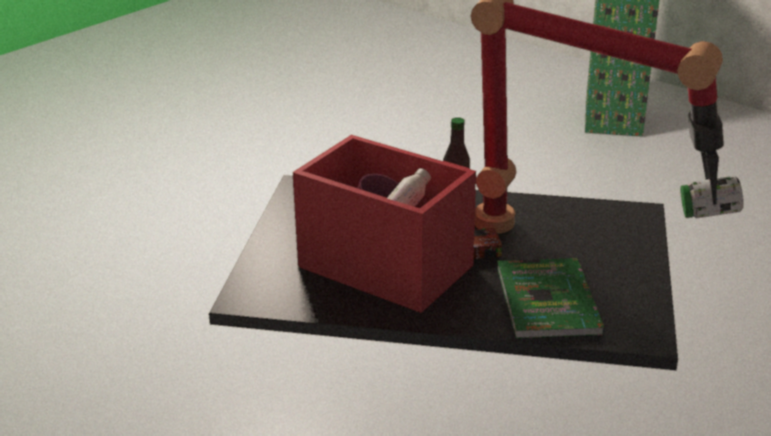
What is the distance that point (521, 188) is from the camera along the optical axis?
381.9 cm

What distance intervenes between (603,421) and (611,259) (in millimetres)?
670

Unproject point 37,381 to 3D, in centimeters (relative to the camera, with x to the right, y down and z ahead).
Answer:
(-93.0, 43.9, 291.4)

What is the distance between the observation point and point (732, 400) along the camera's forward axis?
2828 millimetres

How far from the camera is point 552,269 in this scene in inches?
86.27

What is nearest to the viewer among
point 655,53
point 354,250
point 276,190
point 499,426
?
point 655,53

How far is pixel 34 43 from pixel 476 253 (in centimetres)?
344.6

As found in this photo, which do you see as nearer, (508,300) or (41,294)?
(508,300)

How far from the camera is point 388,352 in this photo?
3.012m

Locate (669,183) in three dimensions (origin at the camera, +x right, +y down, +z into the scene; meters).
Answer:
(1.001, -0.120, 3.839)

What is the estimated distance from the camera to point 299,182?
2129 millimetres

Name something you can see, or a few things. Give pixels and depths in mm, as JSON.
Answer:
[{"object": "book", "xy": [549, 298], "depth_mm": 2103}]

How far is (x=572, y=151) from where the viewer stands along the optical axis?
13.336 feet

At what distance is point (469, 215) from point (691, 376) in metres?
1.086

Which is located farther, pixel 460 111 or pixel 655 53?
pixel 460 111

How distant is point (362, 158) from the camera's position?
2.265m

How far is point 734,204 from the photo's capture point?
2094mm

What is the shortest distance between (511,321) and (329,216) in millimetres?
405
